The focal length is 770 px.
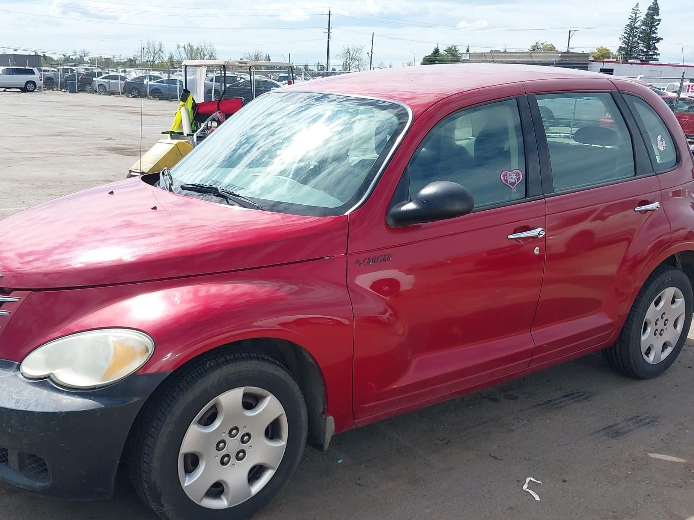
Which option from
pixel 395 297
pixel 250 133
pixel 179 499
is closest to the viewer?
pixel 179 499

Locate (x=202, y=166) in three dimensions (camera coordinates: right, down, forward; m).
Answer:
(-0.80, -0.52, 4.19)

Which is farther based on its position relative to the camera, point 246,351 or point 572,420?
point 572,420

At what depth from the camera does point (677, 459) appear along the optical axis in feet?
13.3

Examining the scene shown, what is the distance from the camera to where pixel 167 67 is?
7232cm

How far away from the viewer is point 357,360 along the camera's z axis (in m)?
3.40

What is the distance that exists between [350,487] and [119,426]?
1265 millimetres

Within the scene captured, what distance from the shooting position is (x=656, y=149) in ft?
16.0

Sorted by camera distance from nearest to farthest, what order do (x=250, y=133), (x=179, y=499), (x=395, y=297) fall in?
(x=179, y=499)
(x=395, y=297)
(x=250, y=133)

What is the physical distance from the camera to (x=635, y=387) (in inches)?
196

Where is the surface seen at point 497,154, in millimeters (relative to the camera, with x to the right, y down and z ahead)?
(773, -543, 4010)

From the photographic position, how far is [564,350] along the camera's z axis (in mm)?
4417

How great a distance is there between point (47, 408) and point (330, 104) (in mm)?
2155

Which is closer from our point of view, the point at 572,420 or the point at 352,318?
the point at 352,318

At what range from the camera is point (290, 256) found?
3243 mm

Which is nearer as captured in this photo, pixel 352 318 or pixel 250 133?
pixel 352 318

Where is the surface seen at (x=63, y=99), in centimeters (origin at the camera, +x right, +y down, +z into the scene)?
(-1612, -912, 4326)

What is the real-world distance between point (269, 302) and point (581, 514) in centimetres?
173

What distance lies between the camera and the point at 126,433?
281 cm

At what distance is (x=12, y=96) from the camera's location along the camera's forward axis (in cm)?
4415

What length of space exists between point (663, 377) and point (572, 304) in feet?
4.12

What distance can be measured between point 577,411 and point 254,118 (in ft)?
8.38

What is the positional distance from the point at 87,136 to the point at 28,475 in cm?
1994
